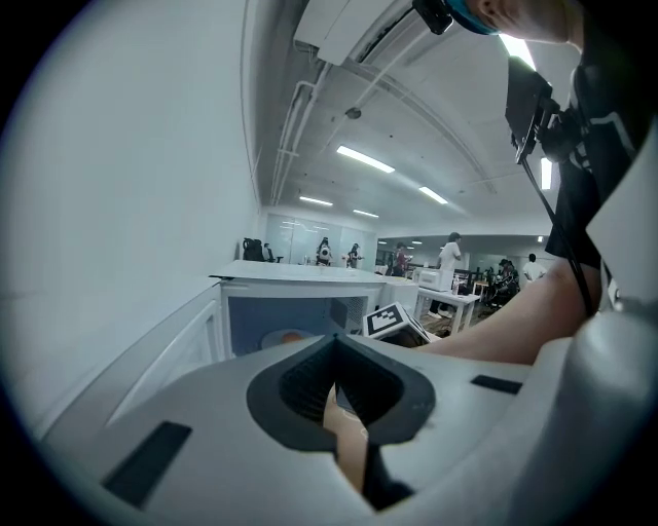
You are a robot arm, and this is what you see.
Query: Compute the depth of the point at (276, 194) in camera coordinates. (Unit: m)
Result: 4.25
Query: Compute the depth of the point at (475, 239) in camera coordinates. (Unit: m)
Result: 4.38
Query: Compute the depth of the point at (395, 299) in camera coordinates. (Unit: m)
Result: 0.33
